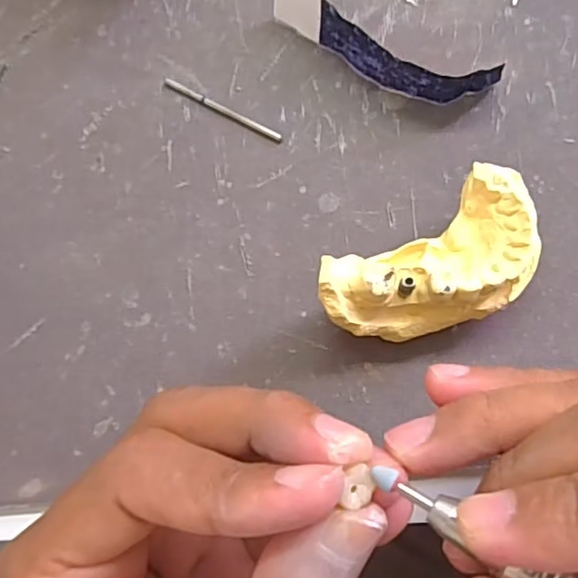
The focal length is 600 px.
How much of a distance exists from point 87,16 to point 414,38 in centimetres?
11.3

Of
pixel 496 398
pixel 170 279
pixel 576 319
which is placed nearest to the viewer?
pixel 496 398

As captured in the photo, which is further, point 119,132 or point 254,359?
point 119,132

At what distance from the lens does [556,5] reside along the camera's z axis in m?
0.20

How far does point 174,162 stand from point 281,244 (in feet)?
0.15

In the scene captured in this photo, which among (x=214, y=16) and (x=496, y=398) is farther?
(x=214, y=16)

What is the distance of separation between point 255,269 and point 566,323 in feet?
0.33

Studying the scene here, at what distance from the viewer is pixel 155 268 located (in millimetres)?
203

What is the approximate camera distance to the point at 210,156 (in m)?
0.21

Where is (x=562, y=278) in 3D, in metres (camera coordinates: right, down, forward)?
(0.089, -0.003, 0.181)

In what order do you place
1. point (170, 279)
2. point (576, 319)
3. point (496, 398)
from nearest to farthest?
1. point (496, 398)
2. point (576, 319)
3. point (170, 279)

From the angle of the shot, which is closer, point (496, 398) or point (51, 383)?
point (496, 398)

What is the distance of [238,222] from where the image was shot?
201mm

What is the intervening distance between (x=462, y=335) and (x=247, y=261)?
7.3cm

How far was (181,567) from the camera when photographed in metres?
0.16

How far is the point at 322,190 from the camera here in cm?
19.9

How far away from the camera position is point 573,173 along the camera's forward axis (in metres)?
0.19

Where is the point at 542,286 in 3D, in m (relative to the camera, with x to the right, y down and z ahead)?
(0.082, -0.001, 0.182)

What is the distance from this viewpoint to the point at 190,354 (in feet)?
0.65

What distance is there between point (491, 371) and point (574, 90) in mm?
115

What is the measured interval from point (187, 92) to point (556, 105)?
0.12 metres

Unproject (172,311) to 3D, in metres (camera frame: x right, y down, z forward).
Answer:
(-0.035, 0.007, 0.200)

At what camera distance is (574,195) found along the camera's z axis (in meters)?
0.18
